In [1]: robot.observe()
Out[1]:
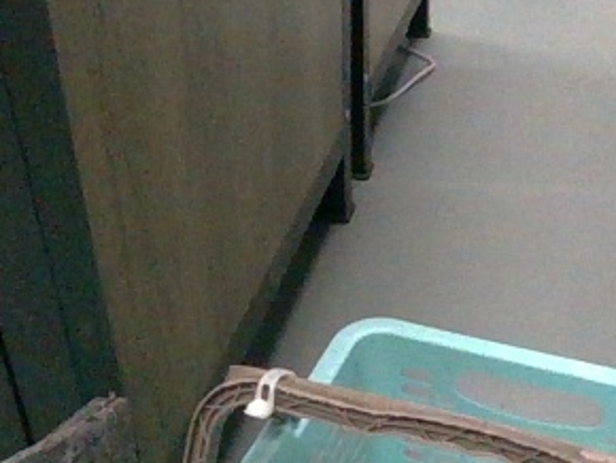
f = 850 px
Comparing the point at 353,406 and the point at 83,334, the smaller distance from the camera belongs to the point at 353,406.
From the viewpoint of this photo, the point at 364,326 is sixty-two centimetres away.
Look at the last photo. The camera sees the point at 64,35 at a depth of forty-one centimetres.
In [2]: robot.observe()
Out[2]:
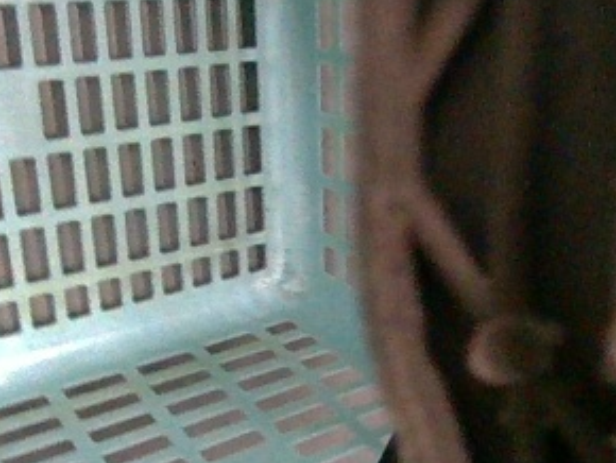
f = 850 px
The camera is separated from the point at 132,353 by thirty-six centimetres.
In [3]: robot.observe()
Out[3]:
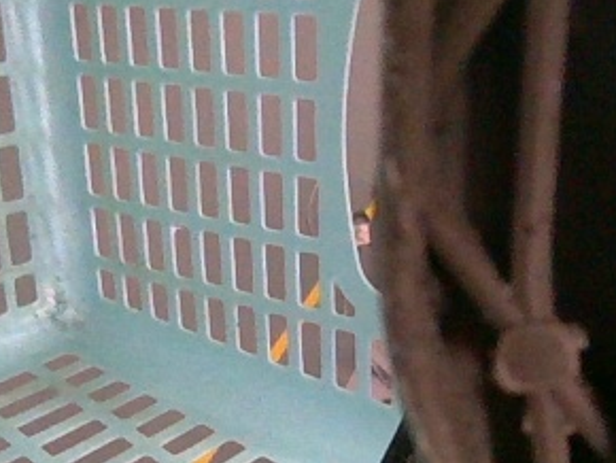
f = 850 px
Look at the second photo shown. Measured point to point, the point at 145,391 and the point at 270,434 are six centimetres apart.
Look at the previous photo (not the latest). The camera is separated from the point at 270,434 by thirty-three centimetres.
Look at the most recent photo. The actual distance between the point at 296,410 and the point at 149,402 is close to six centimetres.
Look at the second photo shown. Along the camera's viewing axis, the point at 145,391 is thirty-five centimetres out.
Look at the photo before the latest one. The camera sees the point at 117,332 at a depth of thirty-six centimetres.
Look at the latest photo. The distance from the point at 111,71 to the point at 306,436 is fifteen centimetres.
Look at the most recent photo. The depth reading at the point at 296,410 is thirty centimetres.
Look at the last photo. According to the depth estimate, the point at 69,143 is thirty-four centimetres from the camera.
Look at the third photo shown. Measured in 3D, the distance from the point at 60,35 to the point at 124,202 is seven centimetres.
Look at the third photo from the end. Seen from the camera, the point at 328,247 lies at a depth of one hundred seven centimetres.
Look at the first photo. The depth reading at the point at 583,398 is fifty-seven centimetres.
